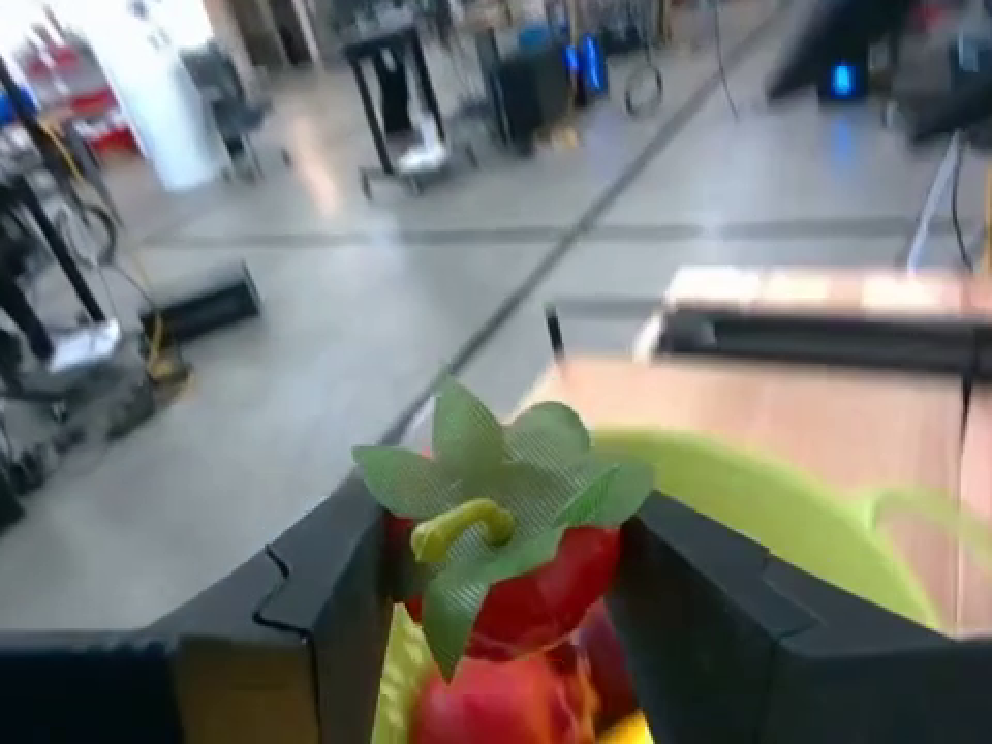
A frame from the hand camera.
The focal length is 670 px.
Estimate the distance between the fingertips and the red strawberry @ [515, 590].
About 1in
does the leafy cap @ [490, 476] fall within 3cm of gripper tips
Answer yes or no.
Yes
